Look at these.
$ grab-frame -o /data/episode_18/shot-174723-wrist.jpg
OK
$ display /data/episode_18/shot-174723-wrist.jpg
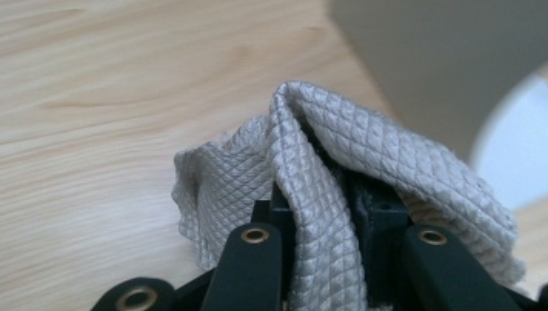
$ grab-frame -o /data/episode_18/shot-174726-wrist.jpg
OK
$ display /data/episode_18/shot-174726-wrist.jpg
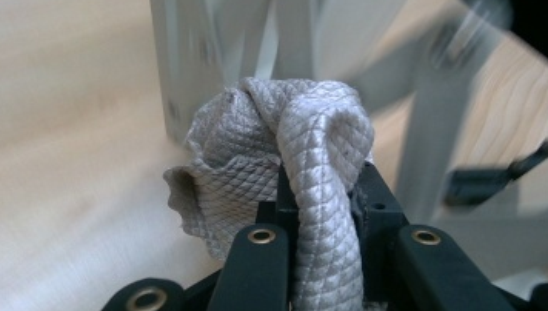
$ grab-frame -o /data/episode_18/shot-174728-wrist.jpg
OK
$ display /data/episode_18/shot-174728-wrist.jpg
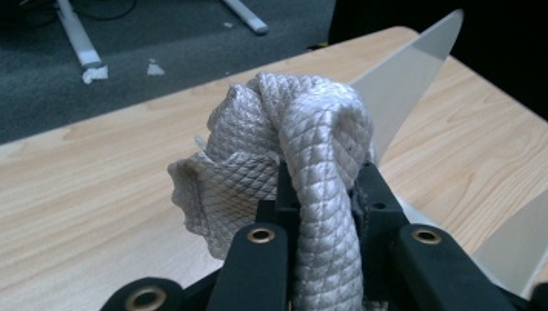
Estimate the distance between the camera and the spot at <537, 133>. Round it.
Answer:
Looks like 15 in.
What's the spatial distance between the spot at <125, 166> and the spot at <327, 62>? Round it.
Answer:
Estimated: 10 in.
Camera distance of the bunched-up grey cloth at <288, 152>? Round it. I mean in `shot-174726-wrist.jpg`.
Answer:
The depth is 3 in.
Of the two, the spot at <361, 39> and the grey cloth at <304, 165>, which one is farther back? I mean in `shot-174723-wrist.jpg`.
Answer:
The spot at <361, 39> lies farther out.
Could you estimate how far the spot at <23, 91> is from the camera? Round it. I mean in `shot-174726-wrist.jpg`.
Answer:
Somewhere near 8 in.
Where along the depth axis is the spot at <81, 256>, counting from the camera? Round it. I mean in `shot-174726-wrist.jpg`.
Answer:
7 in or so.
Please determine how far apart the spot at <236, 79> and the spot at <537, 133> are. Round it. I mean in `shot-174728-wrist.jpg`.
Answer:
It's about 14 in.
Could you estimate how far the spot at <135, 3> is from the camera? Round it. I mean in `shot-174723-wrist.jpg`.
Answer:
Its depth is about 8 in.
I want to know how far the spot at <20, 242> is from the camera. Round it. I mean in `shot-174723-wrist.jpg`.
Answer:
5 in from the camera.
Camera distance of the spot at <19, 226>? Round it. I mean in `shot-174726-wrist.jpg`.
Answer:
Somewhere near 7 in.
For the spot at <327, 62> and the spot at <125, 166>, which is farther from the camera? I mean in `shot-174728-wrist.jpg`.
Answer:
The spot at <327, 62> is the more distant one.
